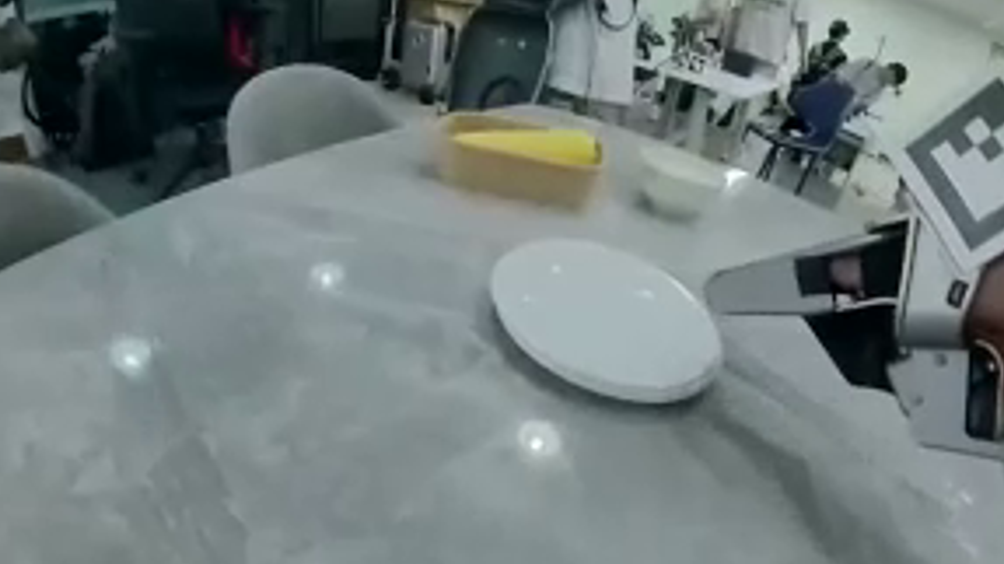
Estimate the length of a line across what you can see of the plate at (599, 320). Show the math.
Real size ≈ 16.2 cm
Edges: (495, 276), (719, 366)
Apparent size = √((719 - 495)² + (366 - 276)²) = 241 px
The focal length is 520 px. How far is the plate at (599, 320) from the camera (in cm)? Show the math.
Distance = focal length · real size / apparent size = 520 · 16.2 / 241 = 35.0 cm
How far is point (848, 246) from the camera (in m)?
0.210
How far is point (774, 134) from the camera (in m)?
2.716
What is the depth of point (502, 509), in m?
0.232
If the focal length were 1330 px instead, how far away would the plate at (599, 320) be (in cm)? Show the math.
Distance = focal length · real size / apparent size = 1330 · 16.2 / 241 = 89.4 cm
